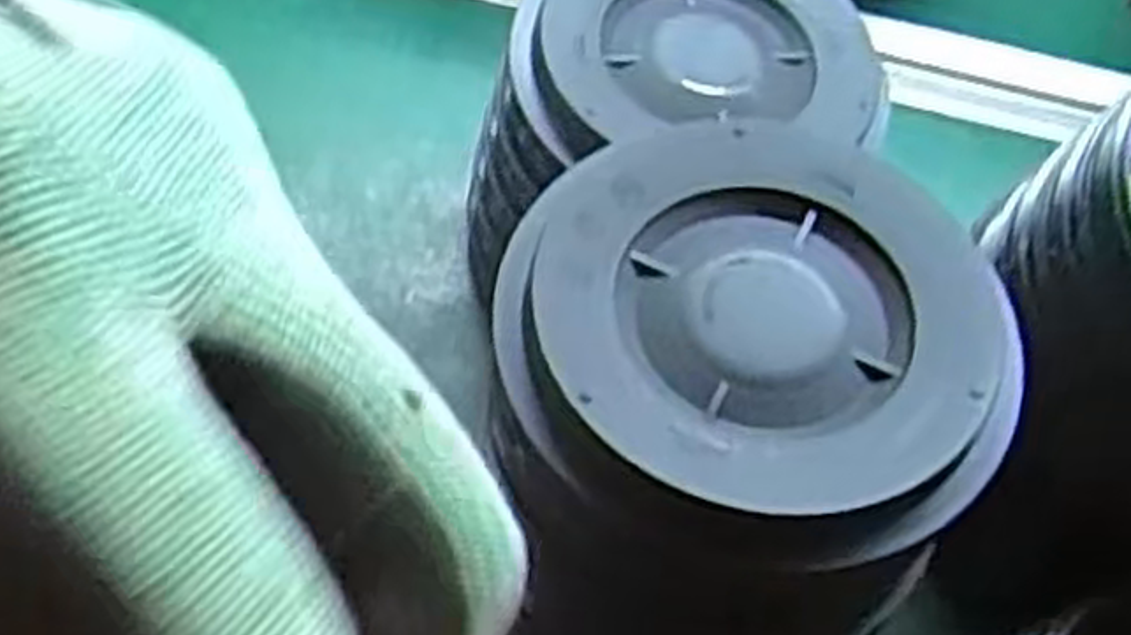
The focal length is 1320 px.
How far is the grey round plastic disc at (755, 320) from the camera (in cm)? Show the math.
Opposite edges: (493, 345), (1021, 345)
Actual size ≈ 12.3 cm
Size in pixels = 1021 - 493 = 528 px
Depth = focal length × actual size / size in pixels = 1320 × 12.3 / 528 = 30.8 cm
